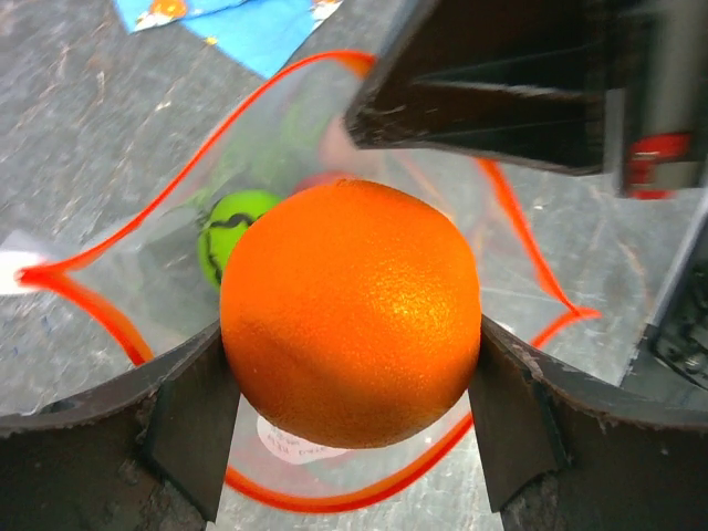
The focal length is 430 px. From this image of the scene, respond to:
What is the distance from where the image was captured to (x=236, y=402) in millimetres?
133

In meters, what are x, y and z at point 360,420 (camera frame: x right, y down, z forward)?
(0.000, 0.037, 0.103)

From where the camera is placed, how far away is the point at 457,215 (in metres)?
0.416

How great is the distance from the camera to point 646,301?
1.409 feet

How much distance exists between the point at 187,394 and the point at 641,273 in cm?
47.3

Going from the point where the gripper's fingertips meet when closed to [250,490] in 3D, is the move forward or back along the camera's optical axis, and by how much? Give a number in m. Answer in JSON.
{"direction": "forward", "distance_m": 0.166}

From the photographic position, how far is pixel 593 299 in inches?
16.47

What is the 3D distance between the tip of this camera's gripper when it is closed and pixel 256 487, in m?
0.233

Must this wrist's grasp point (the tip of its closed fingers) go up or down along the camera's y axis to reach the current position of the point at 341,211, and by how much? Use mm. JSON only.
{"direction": "up", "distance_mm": 33}

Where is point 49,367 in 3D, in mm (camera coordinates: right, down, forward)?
(-228, 75, 313)

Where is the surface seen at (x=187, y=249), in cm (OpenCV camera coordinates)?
(-14.4, -1.3, 35.7)

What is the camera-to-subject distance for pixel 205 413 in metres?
0.105

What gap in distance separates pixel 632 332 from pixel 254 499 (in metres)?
0.372

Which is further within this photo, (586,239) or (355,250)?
(586,239)

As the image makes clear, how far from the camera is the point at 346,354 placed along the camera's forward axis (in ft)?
0.326

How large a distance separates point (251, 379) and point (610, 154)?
0.340 ft

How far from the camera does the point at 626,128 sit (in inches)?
3.41

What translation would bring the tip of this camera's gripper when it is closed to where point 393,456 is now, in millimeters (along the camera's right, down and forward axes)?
(28, 133, 192)

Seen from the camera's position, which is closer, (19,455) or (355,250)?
(19,455)

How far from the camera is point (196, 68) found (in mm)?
408

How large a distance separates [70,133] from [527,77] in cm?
39.7

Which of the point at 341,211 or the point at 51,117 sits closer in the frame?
the point at 341,211

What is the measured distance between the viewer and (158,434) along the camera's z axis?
0.081m

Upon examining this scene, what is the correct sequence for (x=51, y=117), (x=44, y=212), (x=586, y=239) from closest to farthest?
(x=44, y=212), (x=51, y=117), (x=586, y=239)

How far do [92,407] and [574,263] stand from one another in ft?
1.436

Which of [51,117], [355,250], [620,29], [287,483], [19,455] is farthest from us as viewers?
[51,117]

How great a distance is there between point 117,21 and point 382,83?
1.352ft
